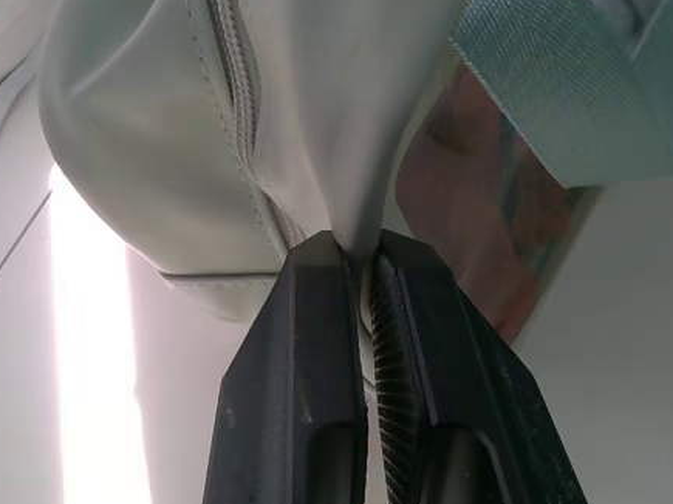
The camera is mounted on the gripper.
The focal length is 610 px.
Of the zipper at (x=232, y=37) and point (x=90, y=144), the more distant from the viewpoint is point (x=90, y=144).
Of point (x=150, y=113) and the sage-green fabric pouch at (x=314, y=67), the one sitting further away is point (x=150, y=113).
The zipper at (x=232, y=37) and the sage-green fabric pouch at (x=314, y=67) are 2 cm apart.
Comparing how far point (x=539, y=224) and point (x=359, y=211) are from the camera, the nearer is point (x=359, y=211).
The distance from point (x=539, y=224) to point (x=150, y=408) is 15 cm.
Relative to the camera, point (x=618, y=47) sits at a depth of 11 cm.
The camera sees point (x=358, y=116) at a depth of 8 cm.
